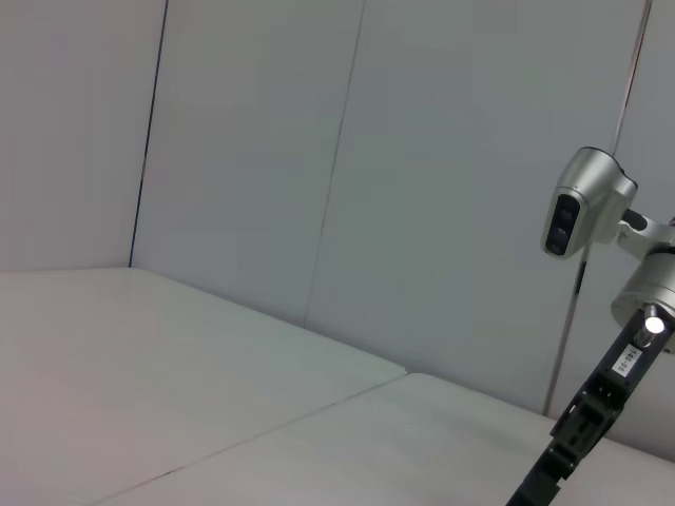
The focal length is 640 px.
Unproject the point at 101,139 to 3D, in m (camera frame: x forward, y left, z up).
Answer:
(1.040, 0.367, 0.188)

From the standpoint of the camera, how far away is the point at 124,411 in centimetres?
58.0

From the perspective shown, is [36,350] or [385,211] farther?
[385,211]

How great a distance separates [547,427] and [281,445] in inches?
13.61

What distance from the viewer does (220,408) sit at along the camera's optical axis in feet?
2.047

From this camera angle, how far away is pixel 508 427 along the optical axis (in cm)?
72.0

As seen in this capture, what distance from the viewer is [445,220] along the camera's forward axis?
83.9 cm

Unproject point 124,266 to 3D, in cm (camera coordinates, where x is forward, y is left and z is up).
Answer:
(113.2, 36.0, -1.7)

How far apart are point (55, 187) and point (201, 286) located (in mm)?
269

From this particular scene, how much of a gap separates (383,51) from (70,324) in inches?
21.09

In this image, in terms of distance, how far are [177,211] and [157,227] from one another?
53 millimetres

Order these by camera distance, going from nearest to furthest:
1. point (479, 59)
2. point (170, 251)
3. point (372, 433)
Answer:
1. point (372, 433)
2. point (479, 59)
3. point (170, 251)

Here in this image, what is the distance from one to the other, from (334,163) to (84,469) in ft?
1.846

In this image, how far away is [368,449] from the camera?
59.6 centimetres

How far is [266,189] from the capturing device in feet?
3.224

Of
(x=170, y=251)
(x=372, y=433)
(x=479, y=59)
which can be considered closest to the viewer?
(x=372, y=433)

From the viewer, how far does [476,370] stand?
2.713 ft

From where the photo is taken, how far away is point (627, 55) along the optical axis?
722mm

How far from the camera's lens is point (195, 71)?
1.044m

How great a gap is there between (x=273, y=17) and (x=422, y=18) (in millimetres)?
240

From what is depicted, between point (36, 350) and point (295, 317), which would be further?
point (295, 317)

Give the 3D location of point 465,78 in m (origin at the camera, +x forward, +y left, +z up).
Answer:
(0.816, -0.171, 0.225)
